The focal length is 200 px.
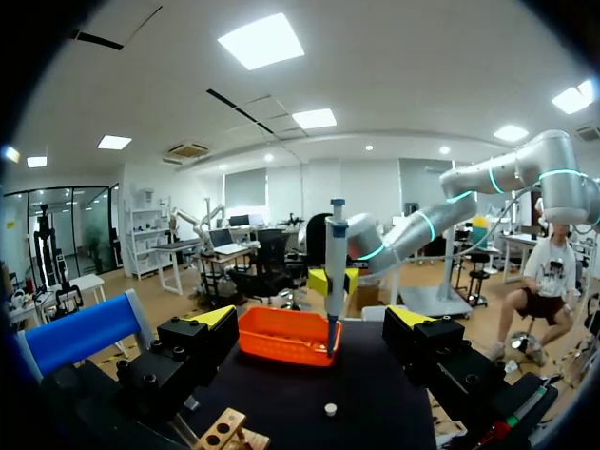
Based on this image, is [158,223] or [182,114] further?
[158,223]

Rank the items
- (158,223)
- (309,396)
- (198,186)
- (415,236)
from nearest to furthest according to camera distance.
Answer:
1. (309,396)
2. (415,236)
3. (158,223)
4. (198,186)

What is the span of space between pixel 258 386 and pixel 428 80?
2.766 metres

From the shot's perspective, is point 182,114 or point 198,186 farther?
point 198,186

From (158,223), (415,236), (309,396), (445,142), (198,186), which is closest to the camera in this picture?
(309,396)

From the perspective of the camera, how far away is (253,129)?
3201mm

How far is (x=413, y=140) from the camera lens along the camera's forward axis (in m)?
3.244

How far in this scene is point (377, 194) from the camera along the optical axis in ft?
15.991

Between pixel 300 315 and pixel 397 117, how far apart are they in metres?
3.249

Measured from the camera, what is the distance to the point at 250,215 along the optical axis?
592.6cm

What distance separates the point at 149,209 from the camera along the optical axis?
3681 millimetres

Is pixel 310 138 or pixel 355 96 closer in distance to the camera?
pixel 355 96

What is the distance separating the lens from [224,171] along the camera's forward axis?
5676mm

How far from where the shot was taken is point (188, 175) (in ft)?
16.623

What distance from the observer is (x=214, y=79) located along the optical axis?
1.583 meters

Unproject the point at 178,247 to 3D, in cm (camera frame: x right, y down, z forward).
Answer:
(-185.8, 32.4, 266.5)

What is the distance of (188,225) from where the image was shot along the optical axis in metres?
4.939

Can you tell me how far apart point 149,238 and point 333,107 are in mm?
4565

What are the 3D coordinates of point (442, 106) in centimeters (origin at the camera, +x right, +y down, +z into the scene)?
(195.1, -170.6, 192.4)

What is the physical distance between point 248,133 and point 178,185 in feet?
9.167

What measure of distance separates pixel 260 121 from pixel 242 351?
3.169 meters

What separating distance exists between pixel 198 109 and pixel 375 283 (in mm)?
3165

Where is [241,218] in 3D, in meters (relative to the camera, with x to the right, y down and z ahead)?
(-1.790, -0.211, 5.964)
